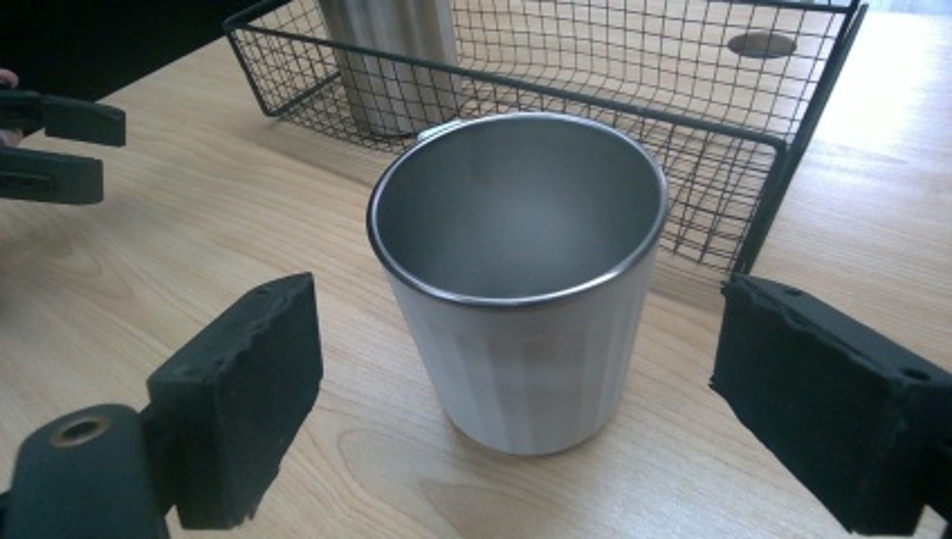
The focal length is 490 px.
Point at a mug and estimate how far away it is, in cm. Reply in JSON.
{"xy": [519, 279], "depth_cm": 21.7}
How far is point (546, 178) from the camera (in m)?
0.18
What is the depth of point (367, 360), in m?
0.23
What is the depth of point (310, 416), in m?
0.21
